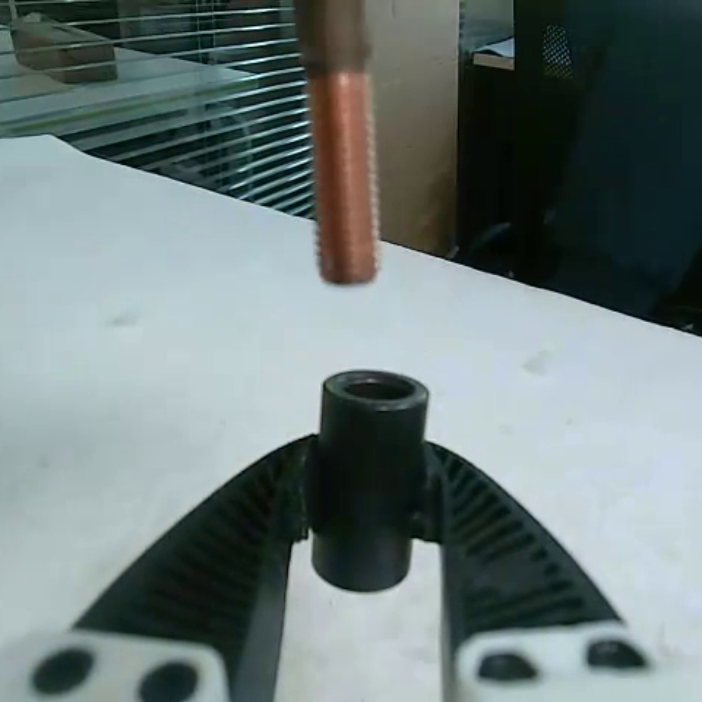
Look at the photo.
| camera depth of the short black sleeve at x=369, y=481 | 12.2 centimeters |
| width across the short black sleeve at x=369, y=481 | 2.3 centimeters |
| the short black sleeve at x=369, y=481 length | 4.3 centimeters |
